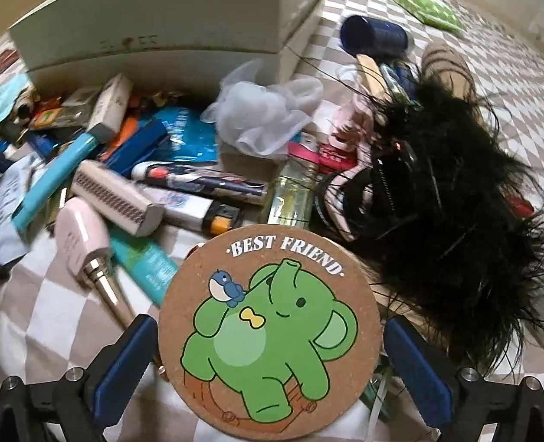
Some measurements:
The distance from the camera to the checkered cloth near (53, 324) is 106 mm.
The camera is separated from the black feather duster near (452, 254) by 94 mm.
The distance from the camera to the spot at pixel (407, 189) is 101 mm.
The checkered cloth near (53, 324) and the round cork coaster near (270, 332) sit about 125 mm from each other.
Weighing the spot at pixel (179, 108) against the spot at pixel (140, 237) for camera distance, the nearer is the spot at pixel (140, 237).
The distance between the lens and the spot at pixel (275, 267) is 112 mm.
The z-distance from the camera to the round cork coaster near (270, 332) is 102 mm.
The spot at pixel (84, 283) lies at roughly 120 mm from the camera.
